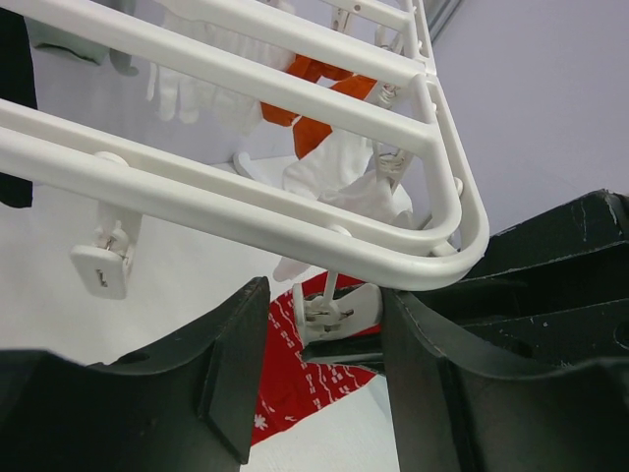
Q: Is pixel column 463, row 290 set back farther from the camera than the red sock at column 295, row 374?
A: no
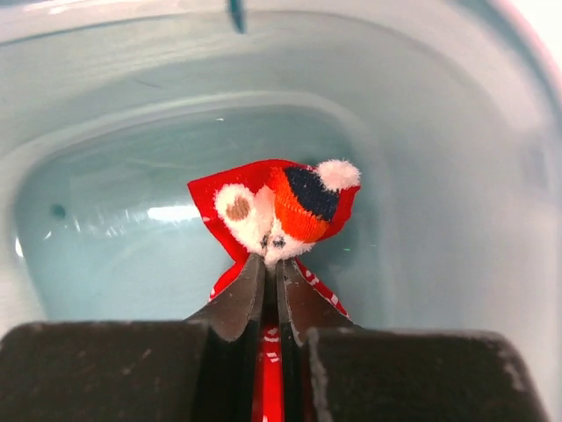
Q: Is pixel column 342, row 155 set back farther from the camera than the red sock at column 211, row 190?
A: yes
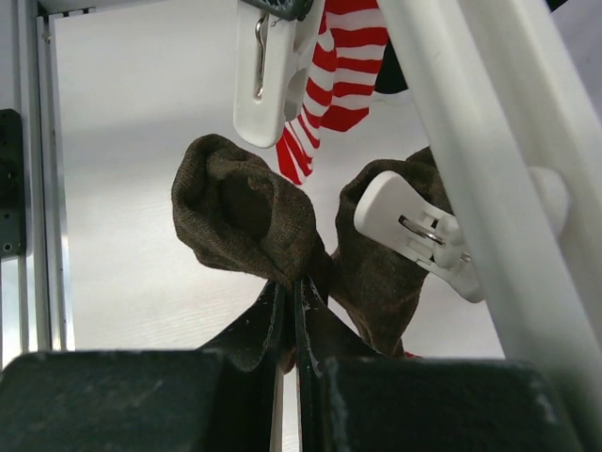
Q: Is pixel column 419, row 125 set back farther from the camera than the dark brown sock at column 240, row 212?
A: yes
